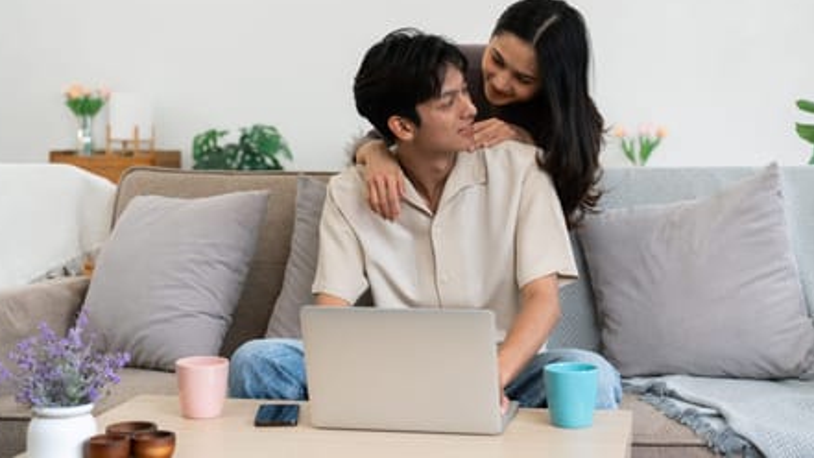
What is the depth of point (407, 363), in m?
1.694
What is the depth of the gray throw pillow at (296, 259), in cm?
267.9
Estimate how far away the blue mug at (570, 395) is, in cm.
170.1
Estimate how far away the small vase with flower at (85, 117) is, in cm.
625.0
